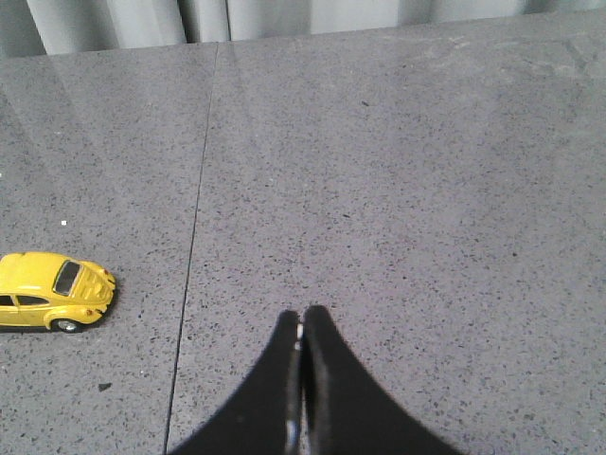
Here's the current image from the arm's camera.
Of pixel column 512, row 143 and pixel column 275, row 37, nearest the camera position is pixel column 512, row 143.
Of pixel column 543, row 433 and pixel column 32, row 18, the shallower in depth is pixel column 543, row 433.
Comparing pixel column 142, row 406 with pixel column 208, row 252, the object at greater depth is pixel column 208, row 252.
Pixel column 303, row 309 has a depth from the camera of 313 mm.
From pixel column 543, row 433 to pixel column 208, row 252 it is 241 mm.
